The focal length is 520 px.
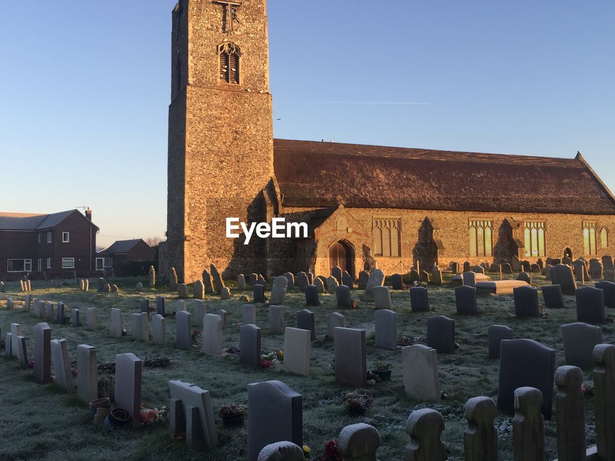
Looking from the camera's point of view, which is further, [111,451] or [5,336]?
[5,336]

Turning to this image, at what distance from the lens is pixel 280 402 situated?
4.73 m

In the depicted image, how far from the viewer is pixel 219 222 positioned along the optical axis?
27559 millimetres

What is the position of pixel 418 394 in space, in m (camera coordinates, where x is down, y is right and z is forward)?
(2.26, 1.53, 7.09)

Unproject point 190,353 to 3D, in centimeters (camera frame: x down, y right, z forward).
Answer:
(256, -244, 1081)

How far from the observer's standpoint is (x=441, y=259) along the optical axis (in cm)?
2916

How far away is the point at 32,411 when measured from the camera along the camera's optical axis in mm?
6932

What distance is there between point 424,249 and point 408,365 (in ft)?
75.8

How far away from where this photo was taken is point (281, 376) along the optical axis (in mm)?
8531

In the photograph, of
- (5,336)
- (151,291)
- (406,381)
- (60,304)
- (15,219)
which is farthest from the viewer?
(15,219)

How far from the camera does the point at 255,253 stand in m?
27.7

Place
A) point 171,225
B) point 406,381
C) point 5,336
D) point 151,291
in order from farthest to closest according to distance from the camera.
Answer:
point 171,225
point 151,291
point 5,336
point 406,381

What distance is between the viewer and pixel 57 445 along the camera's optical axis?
18.9 ft

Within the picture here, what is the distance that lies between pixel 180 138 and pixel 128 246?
27.9 m

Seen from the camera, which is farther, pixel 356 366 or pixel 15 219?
pixel 15 219

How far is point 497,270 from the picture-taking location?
27.7 meters

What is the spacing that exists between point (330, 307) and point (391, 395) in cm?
877

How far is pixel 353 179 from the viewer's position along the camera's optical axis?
1209 inches

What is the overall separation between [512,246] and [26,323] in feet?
85.8

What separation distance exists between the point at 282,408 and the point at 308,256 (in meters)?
20.4

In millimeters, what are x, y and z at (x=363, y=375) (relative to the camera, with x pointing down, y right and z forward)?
(2183, 845, 7775)

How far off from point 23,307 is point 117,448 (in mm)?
17476
